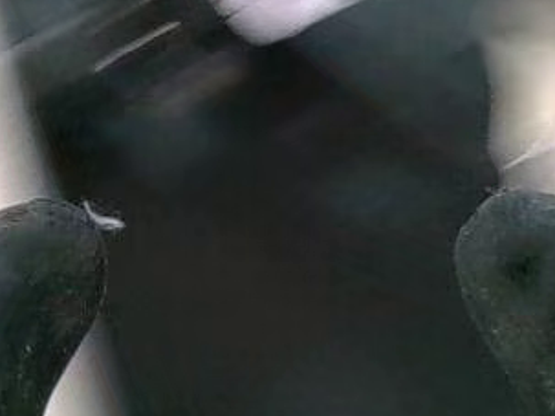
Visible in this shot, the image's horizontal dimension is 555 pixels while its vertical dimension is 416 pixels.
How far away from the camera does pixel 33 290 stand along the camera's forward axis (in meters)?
0.076

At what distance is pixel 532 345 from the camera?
87 millimetres

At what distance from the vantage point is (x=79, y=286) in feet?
0.298

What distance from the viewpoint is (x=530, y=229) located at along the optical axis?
86 mm

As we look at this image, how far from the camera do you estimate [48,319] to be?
81 millimetres

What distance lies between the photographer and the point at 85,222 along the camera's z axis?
0.097m

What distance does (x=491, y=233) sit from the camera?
9.4cm

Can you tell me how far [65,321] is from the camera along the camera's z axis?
0.086 m
